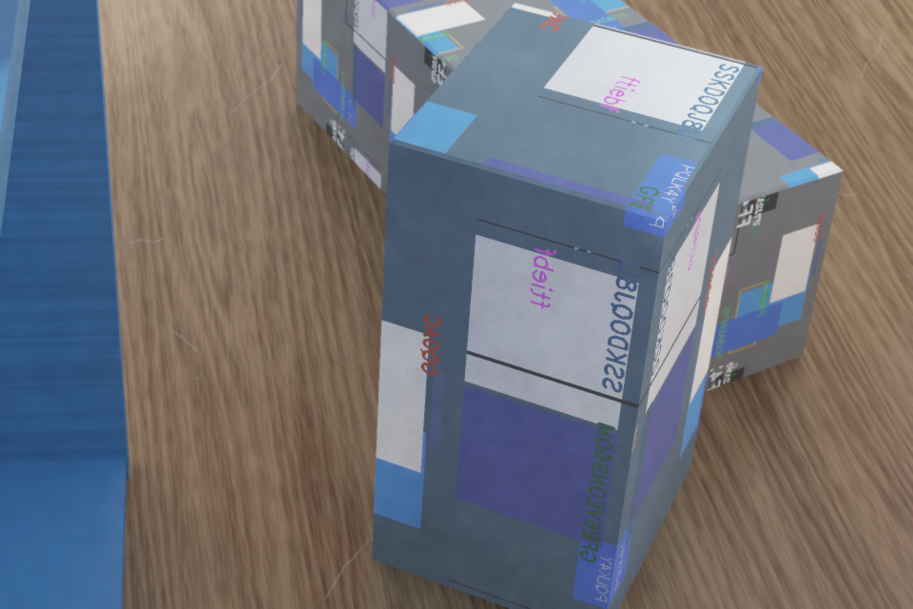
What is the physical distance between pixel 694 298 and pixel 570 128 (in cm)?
6.0

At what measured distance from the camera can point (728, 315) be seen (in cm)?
53.7

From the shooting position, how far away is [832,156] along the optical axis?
0.66 meters

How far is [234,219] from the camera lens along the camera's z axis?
1.998ft

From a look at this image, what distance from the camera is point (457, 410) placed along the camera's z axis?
44.7 cm

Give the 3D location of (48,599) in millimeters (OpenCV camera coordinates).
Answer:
(-101, 73, 462)

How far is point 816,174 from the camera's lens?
52.3cm

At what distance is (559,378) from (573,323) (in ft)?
0.06

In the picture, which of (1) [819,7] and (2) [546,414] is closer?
(2) [546,414]

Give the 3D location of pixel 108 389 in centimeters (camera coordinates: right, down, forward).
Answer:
(-9.1, 2.2, 48.8)

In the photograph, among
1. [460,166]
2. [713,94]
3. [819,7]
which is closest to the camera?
[460,166]

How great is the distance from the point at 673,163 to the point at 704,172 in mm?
10

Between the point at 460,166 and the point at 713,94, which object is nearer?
the point at 460,166

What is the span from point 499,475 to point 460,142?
0.290 feet

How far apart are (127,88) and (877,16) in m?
0.30

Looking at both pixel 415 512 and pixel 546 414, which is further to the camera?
pixel 415 512

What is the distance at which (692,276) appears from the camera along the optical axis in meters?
0.44

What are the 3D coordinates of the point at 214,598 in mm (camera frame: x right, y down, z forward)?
(-62, 75, 476)

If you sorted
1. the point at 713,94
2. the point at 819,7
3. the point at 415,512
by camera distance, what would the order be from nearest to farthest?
the point at 713,94 → the point at 415,512 → the point at 819,7

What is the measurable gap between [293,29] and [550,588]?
311mm

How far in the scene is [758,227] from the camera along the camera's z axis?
0.52 m

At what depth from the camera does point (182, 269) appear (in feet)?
1.92

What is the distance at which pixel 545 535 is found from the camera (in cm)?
45.8
